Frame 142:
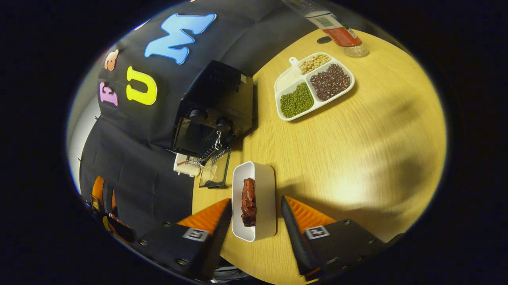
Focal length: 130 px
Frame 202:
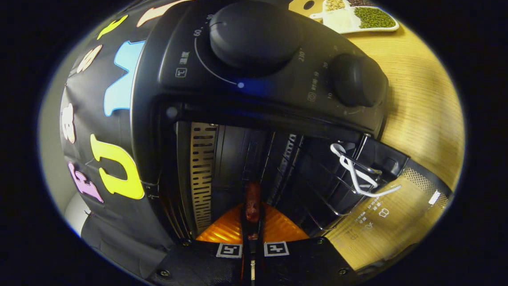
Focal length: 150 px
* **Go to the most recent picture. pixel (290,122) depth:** 2.8 inches
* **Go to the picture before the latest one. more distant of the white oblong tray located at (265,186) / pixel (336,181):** The white oblong tray located at (265,186)
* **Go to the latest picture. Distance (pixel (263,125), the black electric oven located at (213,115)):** 1.0 inches
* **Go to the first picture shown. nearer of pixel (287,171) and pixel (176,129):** Pixel (287,171)
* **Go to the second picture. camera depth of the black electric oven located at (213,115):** 2.4 inches
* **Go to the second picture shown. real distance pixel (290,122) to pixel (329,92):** 1.2 inches
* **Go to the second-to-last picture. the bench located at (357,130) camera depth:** 4.5 inches
